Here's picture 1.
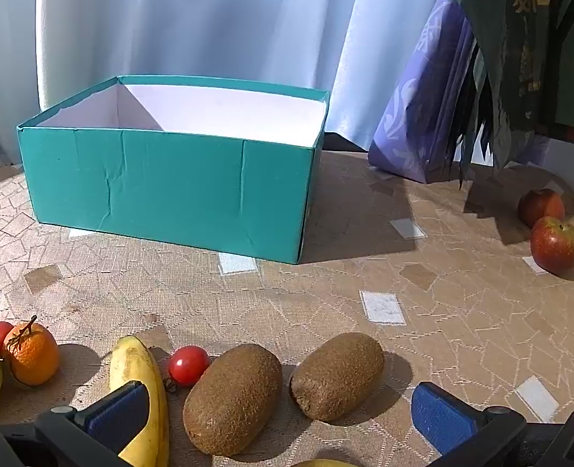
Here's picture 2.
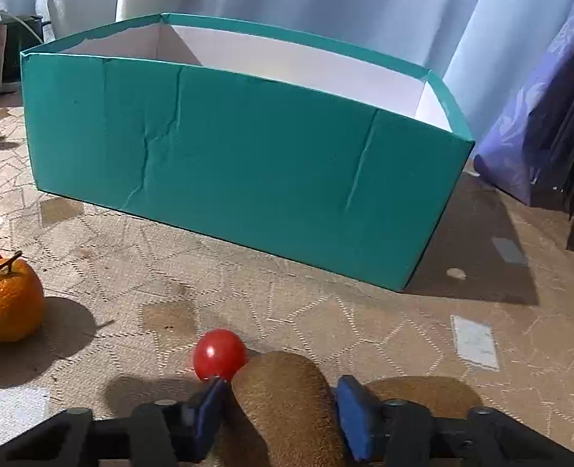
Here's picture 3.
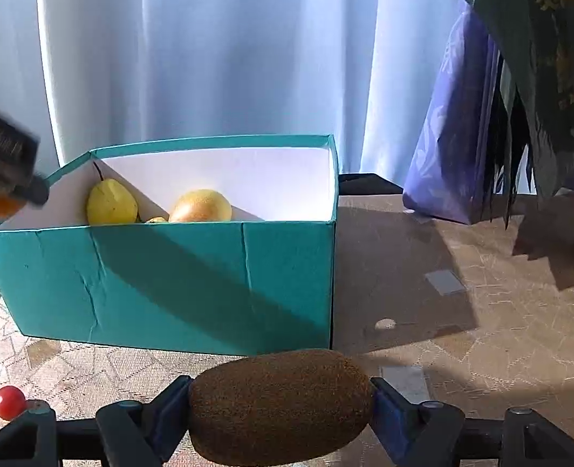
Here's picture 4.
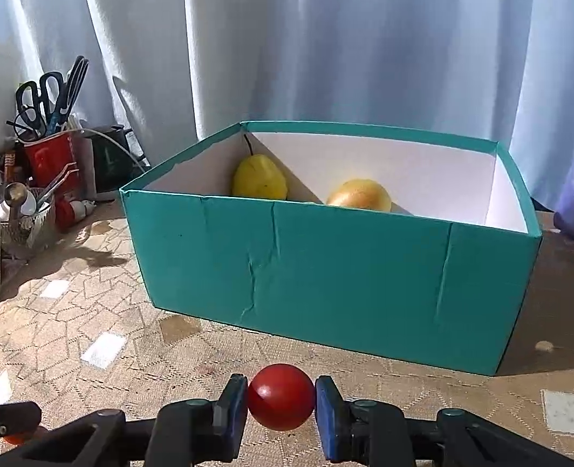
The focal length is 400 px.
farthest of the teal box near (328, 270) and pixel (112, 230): Pixel (112, 230).
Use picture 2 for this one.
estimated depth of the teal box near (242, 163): 8.8 inches.
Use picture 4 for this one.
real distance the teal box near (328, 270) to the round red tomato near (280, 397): 5.5 inches.
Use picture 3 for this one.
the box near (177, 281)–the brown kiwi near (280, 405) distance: 6.5 inches.
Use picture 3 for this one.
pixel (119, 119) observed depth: 22.2 inches.
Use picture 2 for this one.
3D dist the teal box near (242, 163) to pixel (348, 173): 2.3 inches.
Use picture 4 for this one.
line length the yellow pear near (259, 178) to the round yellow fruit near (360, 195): 4.3 inches.
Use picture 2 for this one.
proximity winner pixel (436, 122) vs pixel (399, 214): Pixel (399, 214).
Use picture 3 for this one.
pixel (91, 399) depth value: 9.7 inches.
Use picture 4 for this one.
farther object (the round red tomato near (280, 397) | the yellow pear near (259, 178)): The yellow pear.
